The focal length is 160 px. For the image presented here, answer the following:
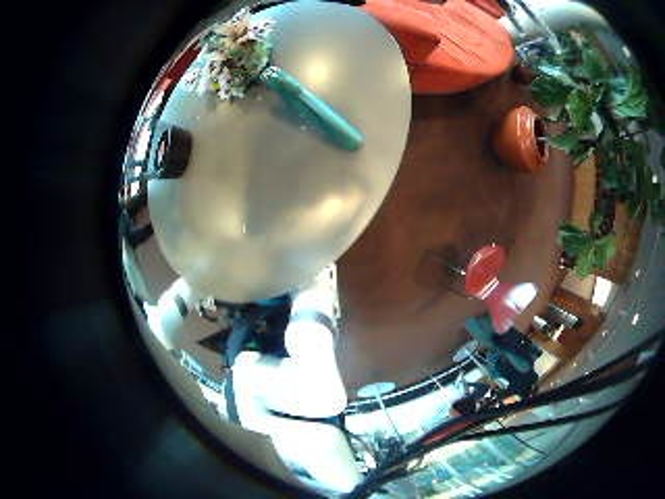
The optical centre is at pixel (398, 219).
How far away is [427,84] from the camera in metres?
0.878

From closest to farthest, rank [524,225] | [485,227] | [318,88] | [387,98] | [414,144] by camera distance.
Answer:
[318,88], [387,98], [414,144], [485,227], [524,225]

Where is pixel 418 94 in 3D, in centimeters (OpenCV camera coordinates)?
(16.3, -104.5, 107.6)

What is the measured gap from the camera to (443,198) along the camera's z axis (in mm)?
1329

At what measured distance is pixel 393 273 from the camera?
129.0cm

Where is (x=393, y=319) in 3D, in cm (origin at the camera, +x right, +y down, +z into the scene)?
(-5.4, 99.2, 139.4)

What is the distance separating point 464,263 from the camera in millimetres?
1580

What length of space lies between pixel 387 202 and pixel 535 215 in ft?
8.270

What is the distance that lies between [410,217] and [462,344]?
7.909 feet

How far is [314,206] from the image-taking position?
0.282 m

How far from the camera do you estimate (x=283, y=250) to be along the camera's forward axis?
27.1 cm

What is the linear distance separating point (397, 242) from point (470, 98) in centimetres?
160.7

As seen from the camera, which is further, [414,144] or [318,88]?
[414,144]

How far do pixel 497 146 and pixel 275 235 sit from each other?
70.74 inches

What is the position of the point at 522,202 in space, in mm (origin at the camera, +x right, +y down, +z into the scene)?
(1754, -243, 1845)

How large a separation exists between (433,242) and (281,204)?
125.9cm

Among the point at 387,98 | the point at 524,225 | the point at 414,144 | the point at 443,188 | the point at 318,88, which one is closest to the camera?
the point at 318,88

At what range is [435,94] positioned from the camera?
112.2cm

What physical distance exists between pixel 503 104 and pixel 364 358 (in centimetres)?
350.3

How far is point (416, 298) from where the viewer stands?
1.438 meters

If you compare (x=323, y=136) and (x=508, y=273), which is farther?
(x=508, y=273)

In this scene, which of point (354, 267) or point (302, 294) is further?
point (354, 267)

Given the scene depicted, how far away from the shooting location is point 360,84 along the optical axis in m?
0.261
